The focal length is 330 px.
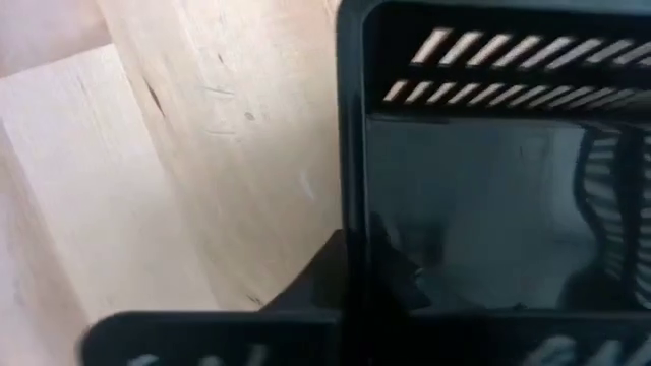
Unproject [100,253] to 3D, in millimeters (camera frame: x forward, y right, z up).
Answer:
(109, -74, -23)

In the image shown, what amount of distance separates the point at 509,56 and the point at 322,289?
0.091m

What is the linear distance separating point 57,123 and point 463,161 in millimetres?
148

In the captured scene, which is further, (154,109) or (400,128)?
(400,128)

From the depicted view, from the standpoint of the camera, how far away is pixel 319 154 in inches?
4.45

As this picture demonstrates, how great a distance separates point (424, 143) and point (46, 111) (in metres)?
0.134

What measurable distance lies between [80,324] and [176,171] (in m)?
0.061

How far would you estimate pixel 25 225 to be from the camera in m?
0.106

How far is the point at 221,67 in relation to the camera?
0.354 feet

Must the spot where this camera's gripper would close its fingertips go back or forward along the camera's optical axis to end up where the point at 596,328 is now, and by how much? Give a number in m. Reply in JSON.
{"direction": "back", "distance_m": 0.074}

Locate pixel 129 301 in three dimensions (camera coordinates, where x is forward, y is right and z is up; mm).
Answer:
(110, -65, -39)

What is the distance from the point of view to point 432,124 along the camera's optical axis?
13.6 cm

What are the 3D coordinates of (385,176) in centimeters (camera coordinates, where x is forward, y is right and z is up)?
(13.4, 2.5, 0.3)

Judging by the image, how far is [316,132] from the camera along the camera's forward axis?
0.113 m

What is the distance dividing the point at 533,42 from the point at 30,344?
0.605 feet

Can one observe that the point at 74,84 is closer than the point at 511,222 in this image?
Yes

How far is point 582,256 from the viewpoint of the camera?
0.146 meters

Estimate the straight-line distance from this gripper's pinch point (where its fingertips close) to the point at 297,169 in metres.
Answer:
0.031

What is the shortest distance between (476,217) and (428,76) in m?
0.065

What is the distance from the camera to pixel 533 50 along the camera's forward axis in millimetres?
98

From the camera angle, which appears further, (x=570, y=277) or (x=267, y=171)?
(x=570, y=277)

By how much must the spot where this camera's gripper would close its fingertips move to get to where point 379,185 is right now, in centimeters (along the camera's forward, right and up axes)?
(2.4, 1.2, 1.8)

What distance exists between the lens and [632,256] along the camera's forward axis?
0.148 m

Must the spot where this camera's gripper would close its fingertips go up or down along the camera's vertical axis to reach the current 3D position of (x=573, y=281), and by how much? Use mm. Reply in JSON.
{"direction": "down", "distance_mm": 25}

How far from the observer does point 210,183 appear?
0.110m
